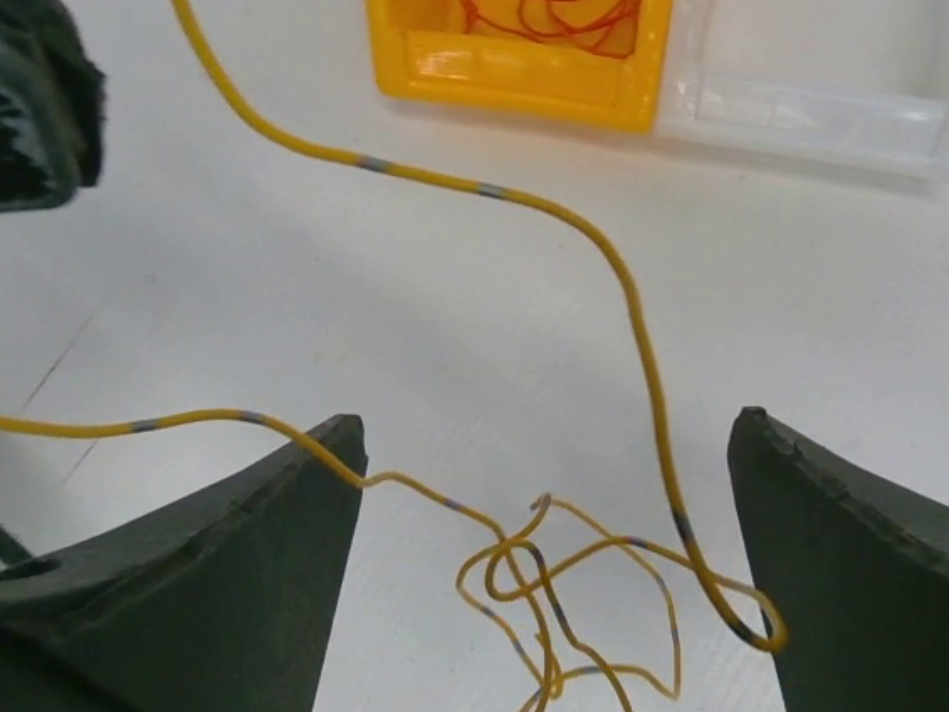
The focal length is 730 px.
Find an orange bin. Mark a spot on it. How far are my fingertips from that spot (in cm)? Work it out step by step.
Where the fingertips would meet: pixel (546, 427), depth ≈ 14.9 cm
Orange bin: pixel (464, 15), depth ≈ 34.5 cm
Ahead = object depth − fingertip depth = 34.5 − 14.9 = 19.6 cm
Right of the fingertips ≈ -4.1 cm
Down from the fingertips ≈ -17.3 cm
Distance = √(ahead² + right² + down²) = √(19.6² + (-4.1)² + (-17.3)²) = 26.5 cm
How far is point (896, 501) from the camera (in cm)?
9.5
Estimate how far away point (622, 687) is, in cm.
27.5
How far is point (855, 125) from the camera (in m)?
0.275
